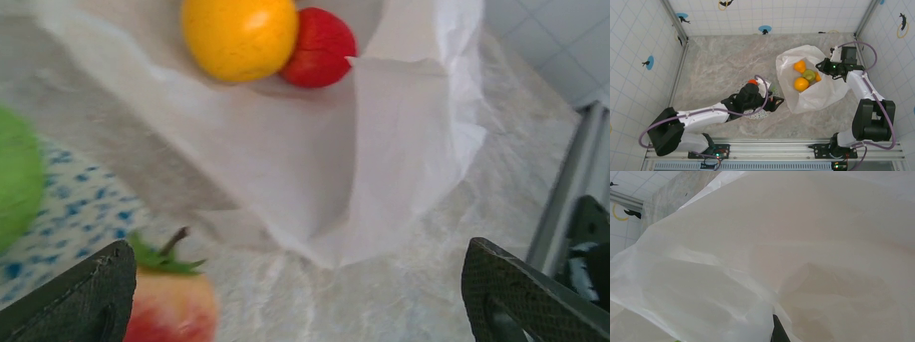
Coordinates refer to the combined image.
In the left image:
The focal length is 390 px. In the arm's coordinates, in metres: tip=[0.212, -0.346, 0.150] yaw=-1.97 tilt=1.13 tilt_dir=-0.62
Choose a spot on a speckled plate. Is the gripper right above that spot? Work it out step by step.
Speckled plate: at (74, 214)
Spot straight below the gripper: (208, 314)
Error right in the image ≈ -0.065 m
Error up in the image ≈ 0.049 m
Image right, in the arm's axes = (cos(yaw), sin(yaw)) = (cos(-1.97), sin(-1.97)) = (-0.389, -0.921)
Image up, in the arm's axes = (-sin(yaw), cos(yaw)) = (0.921, -0.389)
Move = error right * image right + error up * image up = -0.065 * (-0.389, -0.921) + 0.049 * (0.921, -0.389) = (0.070, 0.041) m
Goal = tip + move = (0.212, -0.346) + (0.070, 0.041) = (0.282, -0.305) m
Distance to move = sqrt(0.070^2 + 0.041^2) = 0.081 m
Lined up (within 0.02 m)? 0.081 >= 0.02, so no
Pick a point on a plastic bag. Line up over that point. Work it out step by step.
Plastic bag: at (375, 145)
Spot straight below the gripper: (208, 314)
Error right in the image ≈ 0.072 m
Error up in the image ≈ 0.082 m
Image right, in the arm's axes = (cos(yaw), sin(yaw)) = (cos(-1.97), sin(-1.97)) = (-0.389, -0.921)
Image up, in the arm's axes = (-sin(yaw), cos(yaw)) = (0.921, -0.389)
Move = error right * image right + error up * image up = 0.072 * (-0.389, -0.921) + 0.082 * (0.921, -0.389) = (0.048, -0.098) m
Goal = tip + move = (0.212, -0.346) + (0.048, -0.098) = (0.260, -0.444) m
Distance to move = sqrt(0.048^2 + (-0.098)^2) = 0.109 m
Lined up before moving (within 0.02 m)? 0.109 >= 0.02, so no
